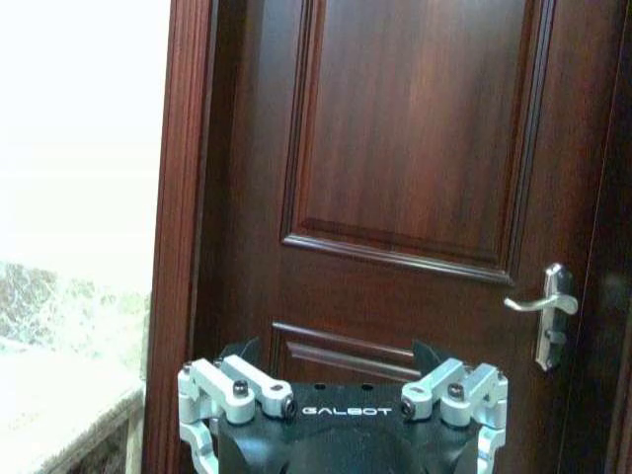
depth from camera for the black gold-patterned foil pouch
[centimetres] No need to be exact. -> I can't tell, because I don't see any black gold-patterned foil pouch.
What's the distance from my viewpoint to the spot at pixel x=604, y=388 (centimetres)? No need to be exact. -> Estimated at 50 cm.
